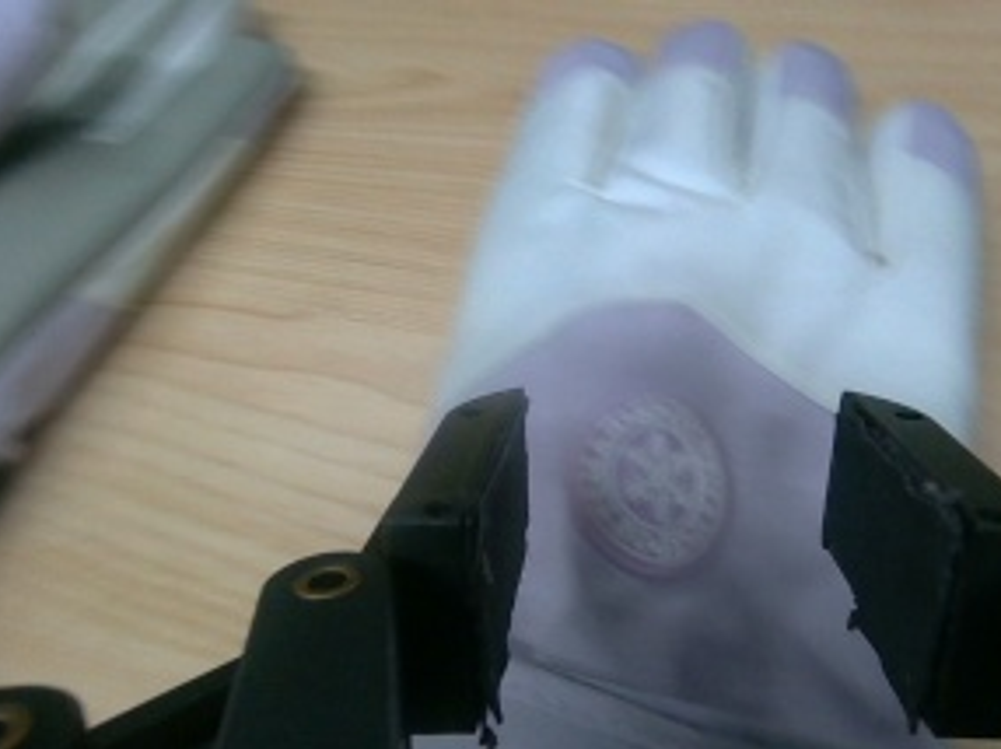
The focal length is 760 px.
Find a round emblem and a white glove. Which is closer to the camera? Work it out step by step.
Round emblem: at (652, 481), depth: about 13.5 cm
White glove: at (726, 271), depth: about 16.0 cm
Depths: 13.5 < 16.0
Closer to the camera: round emblem
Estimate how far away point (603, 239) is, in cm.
16.9
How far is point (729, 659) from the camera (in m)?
0.12
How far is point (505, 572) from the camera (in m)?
0.09
